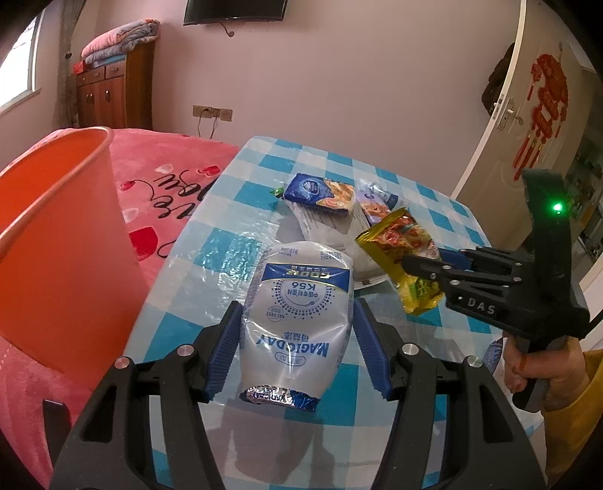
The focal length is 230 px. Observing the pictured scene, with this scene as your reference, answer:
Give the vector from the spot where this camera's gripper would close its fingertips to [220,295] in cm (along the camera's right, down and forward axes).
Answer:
(-6.8, 0.8, 6.3)

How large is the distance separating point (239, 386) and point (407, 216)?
217 millimetres

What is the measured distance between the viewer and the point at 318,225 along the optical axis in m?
0.24

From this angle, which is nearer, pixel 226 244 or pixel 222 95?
pixel 226 244

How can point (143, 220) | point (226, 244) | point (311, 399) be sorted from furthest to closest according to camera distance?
point (143, 220)
point (226, 244)
point (311, 399)

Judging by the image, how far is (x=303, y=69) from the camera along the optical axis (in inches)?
43.33

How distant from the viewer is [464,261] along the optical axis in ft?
0.58

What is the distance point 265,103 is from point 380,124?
2.486 feet

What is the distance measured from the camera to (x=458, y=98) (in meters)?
0.94

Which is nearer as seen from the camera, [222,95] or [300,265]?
[300,265]

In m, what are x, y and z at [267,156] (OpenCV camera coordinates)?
(-0.057, -0.164, 0.398)

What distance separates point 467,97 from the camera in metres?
0.91

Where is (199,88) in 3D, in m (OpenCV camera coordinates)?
(-0.716, -1.145, 1.280)

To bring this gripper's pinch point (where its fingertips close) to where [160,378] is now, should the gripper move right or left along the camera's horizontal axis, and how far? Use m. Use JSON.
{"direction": "left", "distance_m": 0.045}

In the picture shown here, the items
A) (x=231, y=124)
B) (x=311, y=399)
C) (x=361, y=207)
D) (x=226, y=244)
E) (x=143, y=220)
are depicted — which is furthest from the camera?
(x=231, y=124)

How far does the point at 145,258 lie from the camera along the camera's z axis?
12.91 inches

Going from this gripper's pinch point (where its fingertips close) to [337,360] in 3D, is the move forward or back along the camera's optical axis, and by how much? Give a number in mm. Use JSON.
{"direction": "back", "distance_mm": 31}

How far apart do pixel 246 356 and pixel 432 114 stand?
5.124 feet

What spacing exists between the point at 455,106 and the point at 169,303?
5.364 ft

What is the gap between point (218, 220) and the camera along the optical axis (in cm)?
25.6

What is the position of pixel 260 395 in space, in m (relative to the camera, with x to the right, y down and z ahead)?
(-0.016, 0.064, 0.084)

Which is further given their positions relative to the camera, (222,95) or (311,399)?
(222,95)

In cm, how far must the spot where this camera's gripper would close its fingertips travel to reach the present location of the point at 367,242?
9.5

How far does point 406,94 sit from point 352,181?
1156mm

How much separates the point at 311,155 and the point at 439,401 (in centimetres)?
45.9

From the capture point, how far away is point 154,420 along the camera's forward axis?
104mm

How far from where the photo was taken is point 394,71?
3.191 ft
